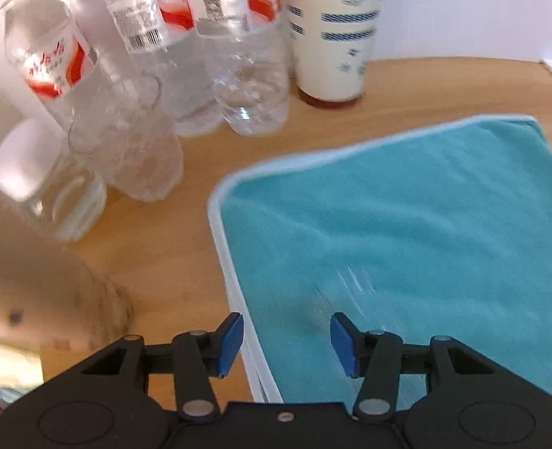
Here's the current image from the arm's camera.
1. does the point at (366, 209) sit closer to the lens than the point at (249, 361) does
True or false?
false
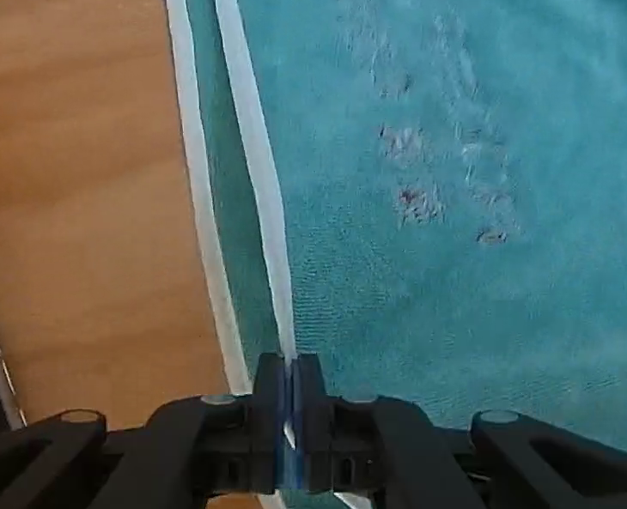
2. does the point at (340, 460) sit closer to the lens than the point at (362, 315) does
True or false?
true
